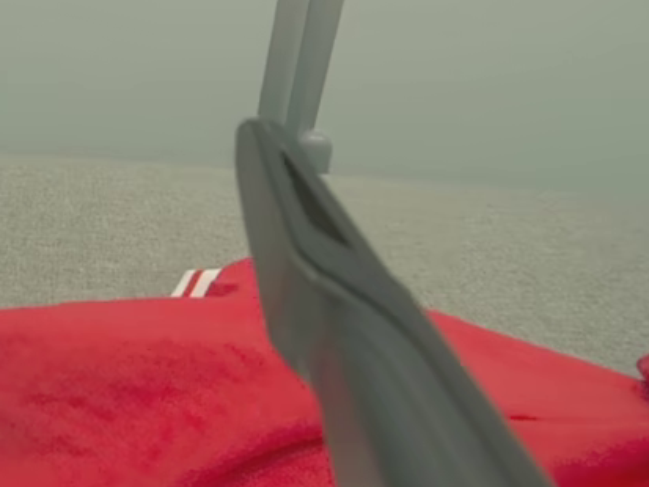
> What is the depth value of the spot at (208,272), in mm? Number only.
373
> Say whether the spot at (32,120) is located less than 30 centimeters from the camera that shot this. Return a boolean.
false
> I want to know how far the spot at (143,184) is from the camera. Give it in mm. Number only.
452
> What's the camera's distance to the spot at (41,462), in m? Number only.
0.24
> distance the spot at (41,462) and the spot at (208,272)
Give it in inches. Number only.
6
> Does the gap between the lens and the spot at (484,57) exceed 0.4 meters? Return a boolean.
true
